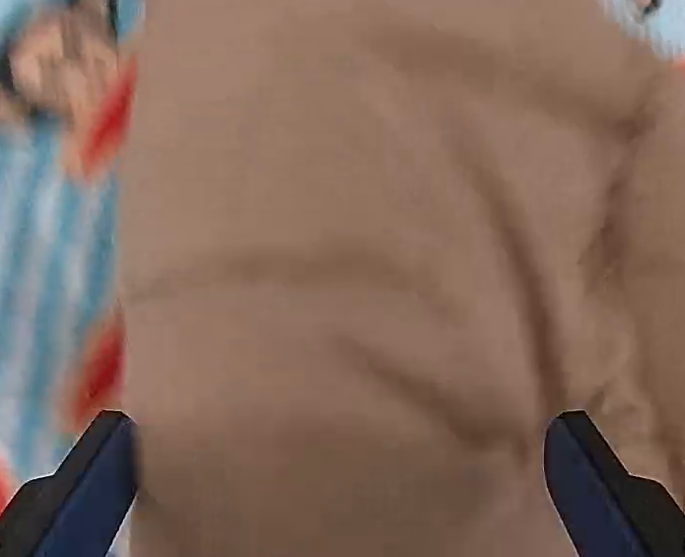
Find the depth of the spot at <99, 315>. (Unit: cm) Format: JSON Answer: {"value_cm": 18.7}
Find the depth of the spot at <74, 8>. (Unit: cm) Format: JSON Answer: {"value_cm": 20.0}
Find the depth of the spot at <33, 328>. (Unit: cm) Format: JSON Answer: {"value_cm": 17.5}
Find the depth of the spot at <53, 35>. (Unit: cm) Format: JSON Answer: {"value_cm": 19.5}
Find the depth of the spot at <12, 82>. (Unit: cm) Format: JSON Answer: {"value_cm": 18.4}
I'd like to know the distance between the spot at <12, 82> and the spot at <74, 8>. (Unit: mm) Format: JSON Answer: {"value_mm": 40}
